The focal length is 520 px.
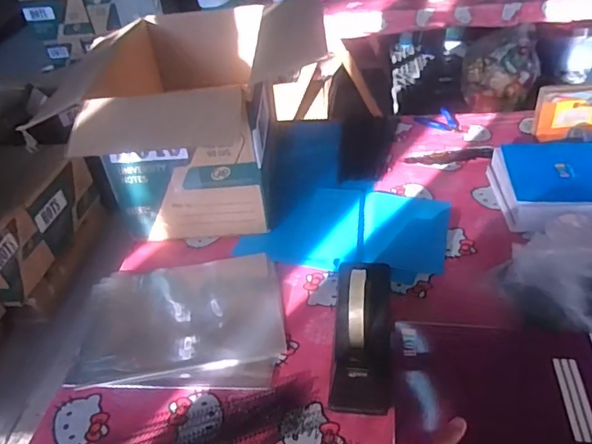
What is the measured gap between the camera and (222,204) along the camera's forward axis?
98.7 cm

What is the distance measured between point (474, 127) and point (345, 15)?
1.188 meters

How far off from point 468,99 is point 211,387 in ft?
7.040

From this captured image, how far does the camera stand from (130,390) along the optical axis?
0.767 m

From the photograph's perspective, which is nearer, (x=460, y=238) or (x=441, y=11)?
(x=460, y=238)

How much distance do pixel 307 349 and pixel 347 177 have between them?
1.563 feet

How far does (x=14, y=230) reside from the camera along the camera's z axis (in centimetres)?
204.9

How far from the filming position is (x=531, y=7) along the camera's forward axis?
2.101 meters

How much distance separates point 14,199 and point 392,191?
161.1 centimetres

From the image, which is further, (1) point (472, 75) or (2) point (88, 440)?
(1) point (472, 75)

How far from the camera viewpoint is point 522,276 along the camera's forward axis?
80.2cm

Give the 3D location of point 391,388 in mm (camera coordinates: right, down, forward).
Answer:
(125, 219, 681)

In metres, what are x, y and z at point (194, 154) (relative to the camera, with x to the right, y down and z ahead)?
(-0.178, -0.117, 0.921)

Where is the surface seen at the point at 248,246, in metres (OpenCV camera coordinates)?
(-0.092, 0.048, 1.006)

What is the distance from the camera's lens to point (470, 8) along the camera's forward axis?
213.9cm

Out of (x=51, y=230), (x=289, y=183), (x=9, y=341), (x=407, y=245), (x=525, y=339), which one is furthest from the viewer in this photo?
(x=51, y=230)

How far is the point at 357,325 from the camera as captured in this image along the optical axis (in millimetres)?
690

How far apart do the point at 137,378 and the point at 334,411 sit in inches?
11.82

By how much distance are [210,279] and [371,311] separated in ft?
1.129

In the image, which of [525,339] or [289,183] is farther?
[289,183]

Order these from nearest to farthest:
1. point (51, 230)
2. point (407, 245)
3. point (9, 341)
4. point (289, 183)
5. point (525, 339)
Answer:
point (525, 339)
point (407, 245)
point (289, 183)
point (9, 341)
point (51, 230)

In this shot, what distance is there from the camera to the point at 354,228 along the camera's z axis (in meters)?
1.008

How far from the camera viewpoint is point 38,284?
86.99 inches
